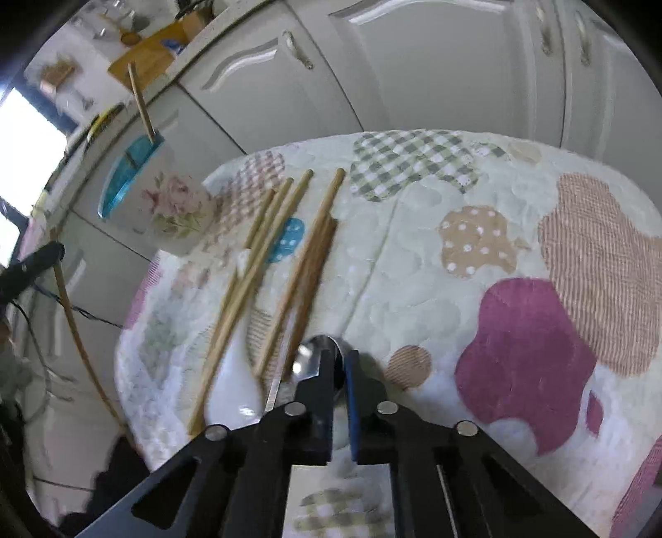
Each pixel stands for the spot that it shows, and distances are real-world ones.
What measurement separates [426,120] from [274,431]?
56.4cm

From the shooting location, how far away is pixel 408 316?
0.418ft

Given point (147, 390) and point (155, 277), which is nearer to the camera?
point (147, 390)

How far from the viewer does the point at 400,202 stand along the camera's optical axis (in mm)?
158

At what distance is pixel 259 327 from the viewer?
0.551 feet

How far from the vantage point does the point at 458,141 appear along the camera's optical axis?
15.5 cm

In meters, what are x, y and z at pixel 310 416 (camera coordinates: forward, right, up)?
(0.077, -0.008, -0.041)

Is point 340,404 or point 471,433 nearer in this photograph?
point 471,433

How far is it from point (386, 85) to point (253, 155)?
31.3cm

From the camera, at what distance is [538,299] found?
0.319ft

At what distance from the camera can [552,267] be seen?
98 mm

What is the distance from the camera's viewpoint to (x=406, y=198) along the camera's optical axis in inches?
6.19

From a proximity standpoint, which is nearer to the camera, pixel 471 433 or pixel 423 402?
pixel 471 433

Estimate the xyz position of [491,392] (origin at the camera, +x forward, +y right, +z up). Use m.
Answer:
(0.093, 0.072, -0.045)

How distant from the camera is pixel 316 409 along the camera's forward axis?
0.080 meters

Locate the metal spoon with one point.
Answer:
[313,360]

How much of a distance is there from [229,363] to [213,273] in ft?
0.338

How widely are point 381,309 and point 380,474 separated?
0.086 meters
